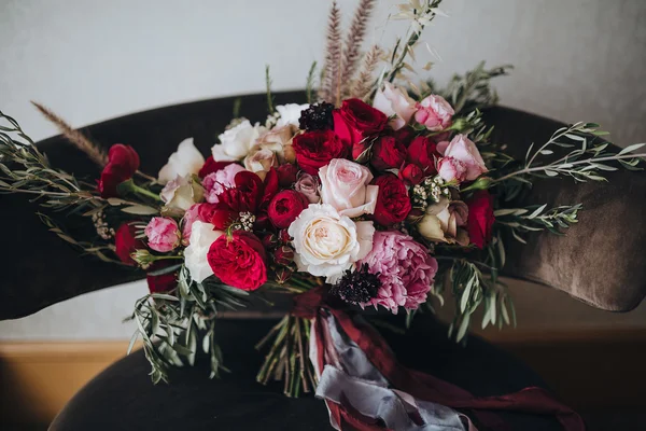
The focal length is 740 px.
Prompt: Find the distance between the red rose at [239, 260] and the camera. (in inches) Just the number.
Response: 29.3

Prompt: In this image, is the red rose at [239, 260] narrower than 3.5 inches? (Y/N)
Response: Y.

